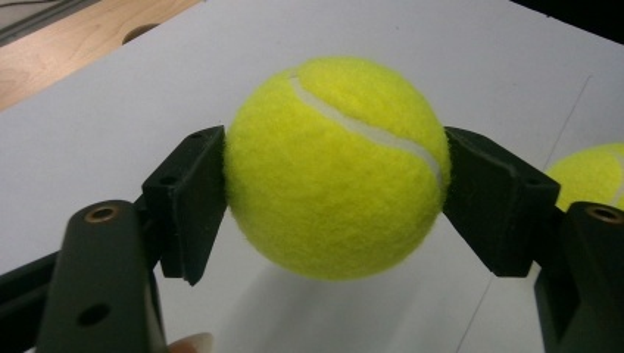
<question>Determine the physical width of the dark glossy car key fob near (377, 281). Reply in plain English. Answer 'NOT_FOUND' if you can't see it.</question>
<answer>NOT_FOUND</answer>
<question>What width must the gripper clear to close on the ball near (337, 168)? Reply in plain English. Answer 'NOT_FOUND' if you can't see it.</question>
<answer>The ball near (337, 168) is roughly 2 inches across.</answer>
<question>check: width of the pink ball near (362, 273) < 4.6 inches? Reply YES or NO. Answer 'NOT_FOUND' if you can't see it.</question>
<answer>NOT_FOUND</answer>
